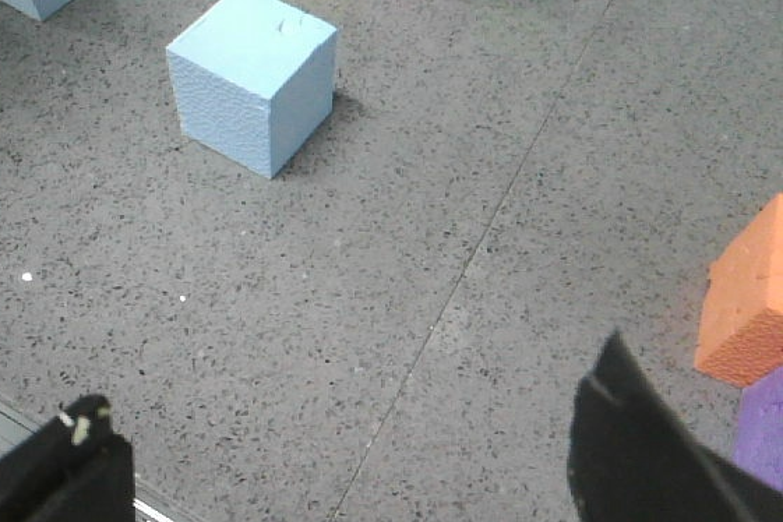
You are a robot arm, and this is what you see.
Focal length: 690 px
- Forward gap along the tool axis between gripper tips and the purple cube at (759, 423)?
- 14.3 centimetres
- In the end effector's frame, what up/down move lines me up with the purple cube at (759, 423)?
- Down by 9.4 centimetres
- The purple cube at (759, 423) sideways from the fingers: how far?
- Right by 17.0 centimetres
